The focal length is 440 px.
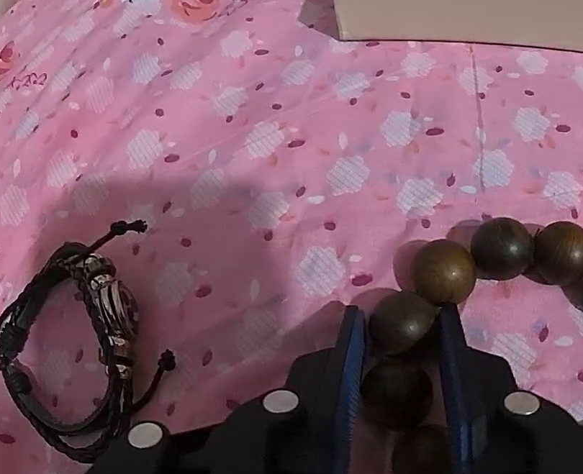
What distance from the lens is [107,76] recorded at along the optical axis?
19.7cm

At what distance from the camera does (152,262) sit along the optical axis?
0.505 feet

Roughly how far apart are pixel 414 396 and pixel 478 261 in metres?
0.045

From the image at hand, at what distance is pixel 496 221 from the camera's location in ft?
0.395

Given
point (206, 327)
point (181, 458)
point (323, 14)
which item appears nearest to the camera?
point (181, 458)

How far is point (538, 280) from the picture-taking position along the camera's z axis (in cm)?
12.0

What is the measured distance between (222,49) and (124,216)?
0.301ft

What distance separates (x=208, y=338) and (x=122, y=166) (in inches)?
3.31

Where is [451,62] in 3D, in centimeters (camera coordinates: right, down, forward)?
(6.7, -7.6, 17.2)

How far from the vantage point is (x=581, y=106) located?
147 millimetres

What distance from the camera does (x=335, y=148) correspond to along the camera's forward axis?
0.161m

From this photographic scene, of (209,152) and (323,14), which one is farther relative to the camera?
(323,14)

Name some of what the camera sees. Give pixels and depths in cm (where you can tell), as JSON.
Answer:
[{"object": "pink bedspread", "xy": [256, 155], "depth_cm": 16.7}, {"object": "white tray", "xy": [544, 4], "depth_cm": 14.5}, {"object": "wooden bead bracelet", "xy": [537, 321]}]

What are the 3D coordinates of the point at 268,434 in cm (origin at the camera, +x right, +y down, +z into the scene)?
(-0.5, 3.4, 7.1)

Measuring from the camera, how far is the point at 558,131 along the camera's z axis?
144 millimetres

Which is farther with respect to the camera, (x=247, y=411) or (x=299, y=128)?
(x=299, y=128)

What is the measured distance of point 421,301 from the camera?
0.116 metres

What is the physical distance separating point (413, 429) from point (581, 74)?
163 millimetres
